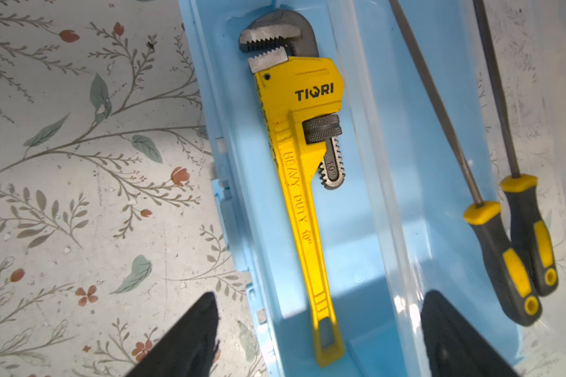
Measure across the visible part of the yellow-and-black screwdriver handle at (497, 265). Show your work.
Real size ~ 1.8 cm
Endpoints: (486, 270), (519, 257)
Size in pixels = sqrt((519 - 486)**2 + (270 - 257)**2) = 35 px
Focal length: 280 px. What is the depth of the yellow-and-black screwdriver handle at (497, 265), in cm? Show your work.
Distance from the camera = focal length * real size / size in pixels = 280 * 1.8 / 35 = 14.4 cm
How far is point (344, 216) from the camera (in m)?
0.22
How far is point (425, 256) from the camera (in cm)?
24.0
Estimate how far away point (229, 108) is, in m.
0.20
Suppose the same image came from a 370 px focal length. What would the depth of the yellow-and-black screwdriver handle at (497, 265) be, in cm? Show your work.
Distance from the camera = focal length * real size / size in pixels = 370 * 1.8 / 35 = 19.0 cm
